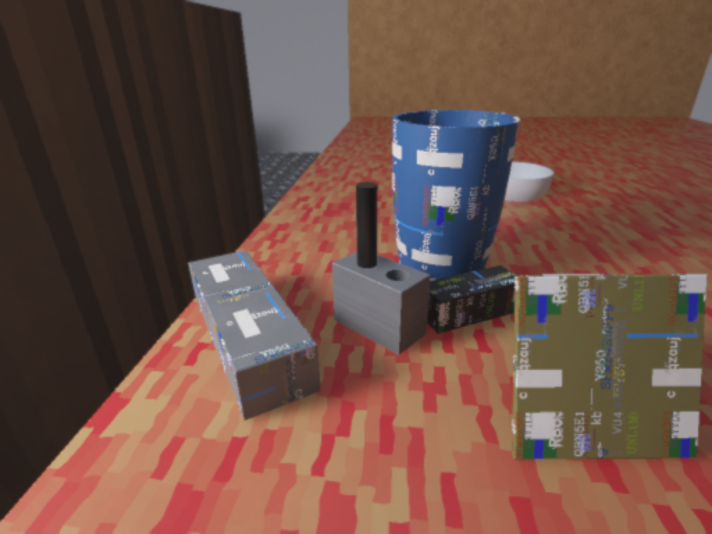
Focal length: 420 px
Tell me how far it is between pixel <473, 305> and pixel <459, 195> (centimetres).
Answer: 8.4
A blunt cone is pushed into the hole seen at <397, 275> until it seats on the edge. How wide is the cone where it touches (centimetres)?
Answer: 1.7
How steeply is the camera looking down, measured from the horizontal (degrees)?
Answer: 27
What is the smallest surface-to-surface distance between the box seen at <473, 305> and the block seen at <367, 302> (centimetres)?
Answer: 0.7
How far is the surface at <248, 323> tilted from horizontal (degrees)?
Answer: 0
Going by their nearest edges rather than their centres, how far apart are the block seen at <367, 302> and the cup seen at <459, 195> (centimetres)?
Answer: 4.6
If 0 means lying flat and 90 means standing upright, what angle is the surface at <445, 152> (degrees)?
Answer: 89
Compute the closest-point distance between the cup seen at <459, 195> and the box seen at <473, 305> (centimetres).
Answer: 1.3
